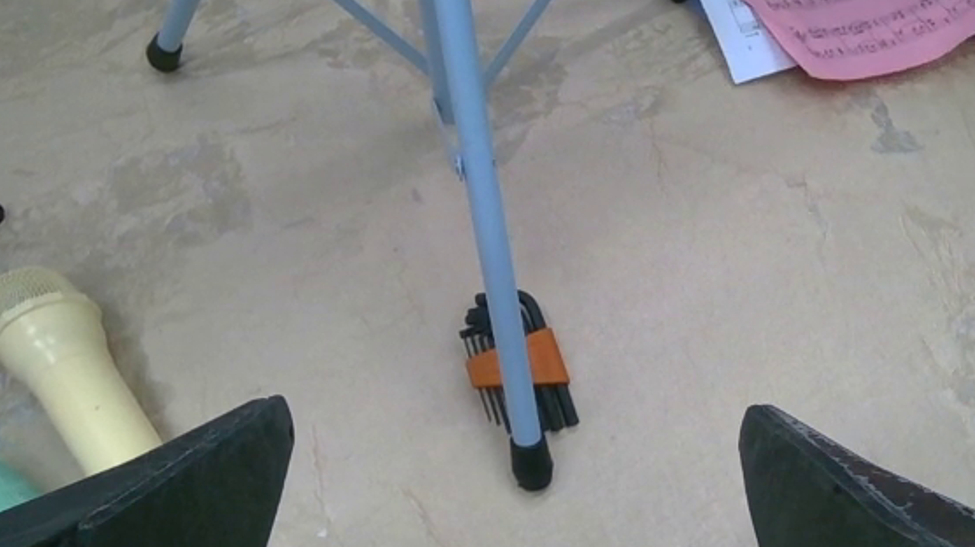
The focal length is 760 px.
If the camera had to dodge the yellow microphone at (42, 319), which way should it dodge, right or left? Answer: Right.
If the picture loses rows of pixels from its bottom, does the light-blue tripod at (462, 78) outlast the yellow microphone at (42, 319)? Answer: Yes.
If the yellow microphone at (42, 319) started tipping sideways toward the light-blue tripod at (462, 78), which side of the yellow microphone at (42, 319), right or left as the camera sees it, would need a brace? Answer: Right.
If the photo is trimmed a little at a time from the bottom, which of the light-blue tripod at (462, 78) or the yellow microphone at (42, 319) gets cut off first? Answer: The yellow microphone.
